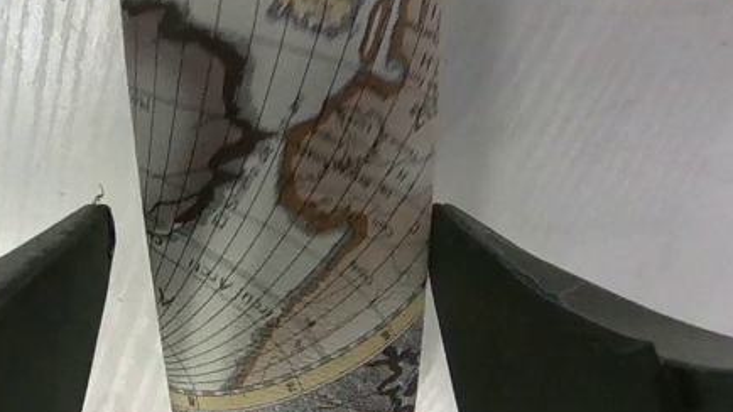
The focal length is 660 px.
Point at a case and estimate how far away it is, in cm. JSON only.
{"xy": [277, 157], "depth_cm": 12.5}
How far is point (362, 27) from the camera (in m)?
0.120
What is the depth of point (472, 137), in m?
0.158
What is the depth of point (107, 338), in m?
0.187
